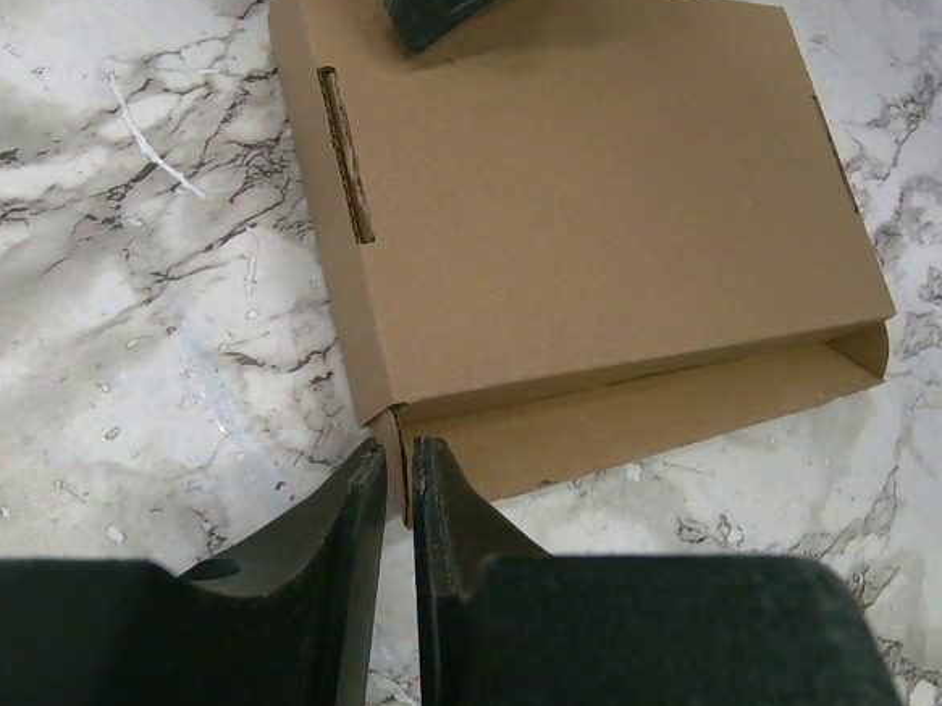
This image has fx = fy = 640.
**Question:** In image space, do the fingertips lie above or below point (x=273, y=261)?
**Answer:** Below.

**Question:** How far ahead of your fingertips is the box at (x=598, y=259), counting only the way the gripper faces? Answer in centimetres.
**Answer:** 5.7 cm.

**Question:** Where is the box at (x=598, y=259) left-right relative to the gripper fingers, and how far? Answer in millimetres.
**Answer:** 55 mm to the right.

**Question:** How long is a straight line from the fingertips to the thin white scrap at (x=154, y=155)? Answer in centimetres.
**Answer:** 10.7 cm.

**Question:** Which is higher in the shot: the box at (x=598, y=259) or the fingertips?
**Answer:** The box at (x=598, y=259).

